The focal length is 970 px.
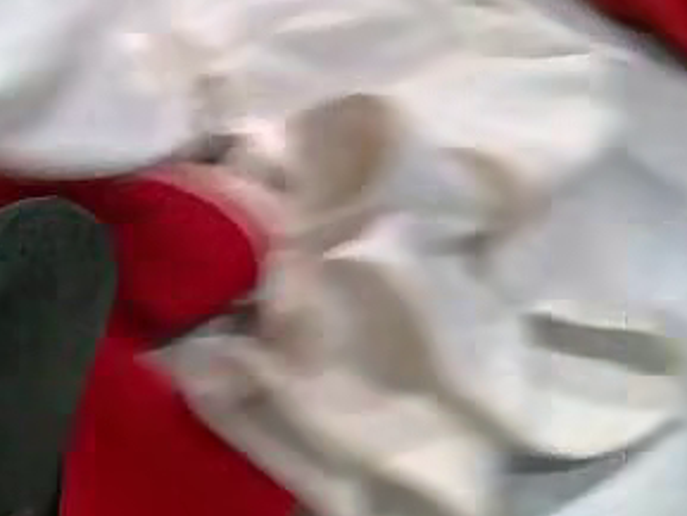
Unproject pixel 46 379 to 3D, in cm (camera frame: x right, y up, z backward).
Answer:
(-2.5, -1.0, -8.3)

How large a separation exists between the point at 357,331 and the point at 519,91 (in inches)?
4.70

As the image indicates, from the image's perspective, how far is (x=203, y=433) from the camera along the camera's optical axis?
21.8cm

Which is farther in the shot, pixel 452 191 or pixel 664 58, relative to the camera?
pixel 664 58

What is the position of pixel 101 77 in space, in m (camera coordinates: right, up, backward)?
(-0.057, 0.042, -0.225)

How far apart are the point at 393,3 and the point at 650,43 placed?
0.153 metres

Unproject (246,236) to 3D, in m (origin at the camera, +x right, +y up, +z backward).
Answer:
(-0.026, 0.005, -0.253)

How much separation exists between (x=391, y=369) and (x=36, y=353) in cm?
15.5

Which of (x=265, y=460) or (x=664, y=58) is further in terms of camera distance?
(x=664, y=58)

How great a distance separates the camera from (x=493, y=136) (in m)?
0.277

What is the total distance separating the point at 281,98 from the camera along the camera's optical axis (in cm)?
33.6

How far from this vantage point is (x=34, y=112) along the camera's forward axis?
0.189m

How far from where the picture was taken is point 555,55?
33.2 centimetres

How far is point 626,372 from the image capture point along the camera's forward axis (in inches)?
10.59

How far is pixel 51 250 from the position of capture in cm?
8.5

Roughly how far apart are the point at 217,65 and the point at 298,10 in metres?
0.039

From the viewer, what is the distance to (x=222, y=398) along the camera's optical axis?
219 mm

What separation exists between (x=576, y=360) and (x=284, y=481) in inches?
3.75

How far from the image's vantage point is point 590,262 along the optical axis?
295 mm

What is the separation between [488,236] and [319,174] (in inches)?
2.04

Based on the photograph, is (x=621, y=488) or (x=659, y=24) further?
(x=659, y=24)
